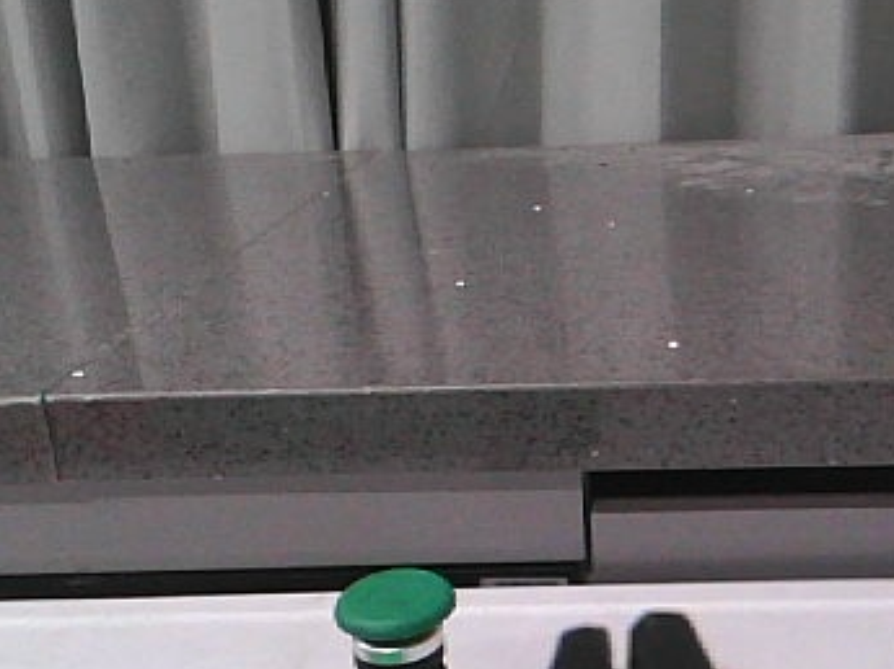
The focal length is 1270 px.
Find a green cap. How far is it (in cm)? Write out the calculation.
Position in the image: (397, 605)
Edges: (338, 605), (454, 605)
Size in pixels = 454 − 338 = 116 px
Physical size ≈ 3.8 cm
Distance = focal length × physical size / size in pixels = 1270 × 3.8 / 116 = 41.6 cm
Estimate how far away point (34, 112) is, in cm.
115.2
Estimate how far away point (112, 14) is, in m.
1.125
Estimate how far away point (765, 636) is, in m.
0.527
